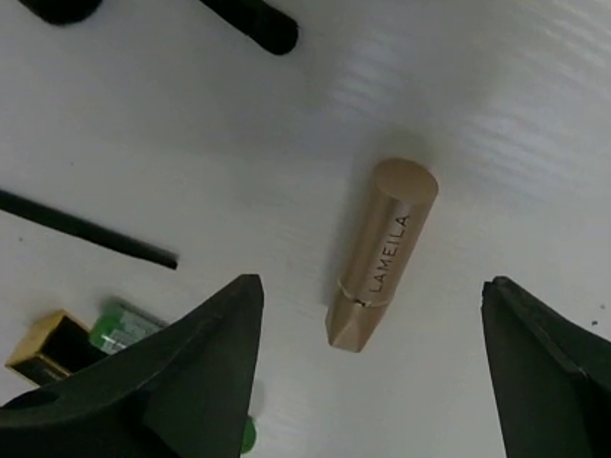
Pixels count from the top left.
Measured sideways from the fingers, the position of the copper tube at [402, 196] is 0.4 in to the right.
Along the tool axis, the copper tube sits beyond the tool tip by 1.2 in.
